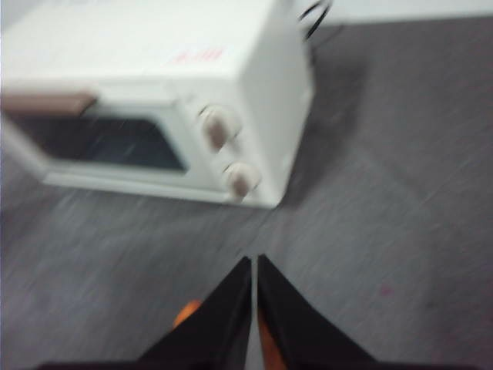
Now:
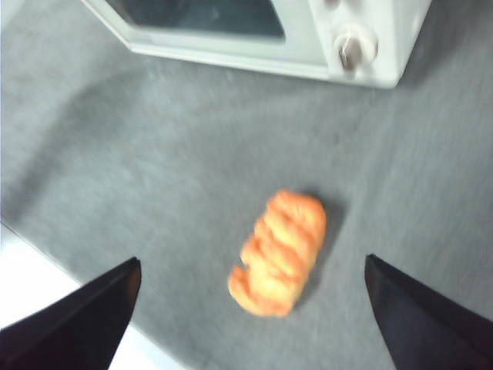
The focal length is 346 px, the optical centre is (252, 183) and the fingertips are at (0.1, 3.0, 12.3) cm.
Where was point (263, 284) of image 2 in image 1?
out of view
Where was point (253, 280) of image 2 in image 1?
out of view
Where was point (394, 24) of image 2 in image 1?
[266, 162]
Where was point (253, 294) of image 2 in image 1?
out of view
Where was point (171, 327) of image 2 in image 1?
out of view
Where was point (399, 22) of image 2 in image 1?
[271, 161]
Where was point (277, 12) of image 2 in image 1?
[181, 152]
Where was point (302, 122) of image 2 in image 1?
[207, 238]
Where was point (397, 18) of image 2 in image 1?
[268, 158]
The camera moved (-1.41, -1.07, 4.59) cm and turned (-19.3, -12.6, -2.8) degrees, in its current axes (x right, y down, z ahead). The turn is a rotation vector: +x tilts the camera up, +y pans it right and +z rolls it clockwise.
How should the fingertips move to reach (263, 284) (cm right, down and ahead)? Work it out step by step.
Same point in image 1: out of view, so can't triangulate
Depth ≈ 27.9 cm
Right of the camera = (x - centre x) · depth / focal length = (263 - 252) · 27.9 / 346 = 0.9 cm
Down from the camera = (y - centre y) · depth / focal length = (284 - 183) · 27.9 / 346 = 8.1 cm
Offset = (right, down, depth) - fingertips = (0.9, 8.1, 27.9) - (0.1, 3.0, 12.3) = (0.8, 5.1, 15.6) cm
Between the fingers? no
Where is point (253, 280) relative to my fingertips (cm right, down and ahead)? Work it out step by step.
Same point in image 1: out of view, so can't triangulate
Depth ≈ 28.4 cm
Right of the camera = (x - centre x) · depth / focal length = (253 - 252) · 28.4 / 346 = 0.1 cm
Down from the camera = (y - centre y) · depth / focal length = (280 - 183) · 28.4 / 346 = 8.0 cm
Offset = (right, down, depth) - fingertips = (0.1, 8.0, 28.4) - (0.1, 3.0, 12.3) = (0.0, 5.0, 16.1) cm
Between the fingers? no
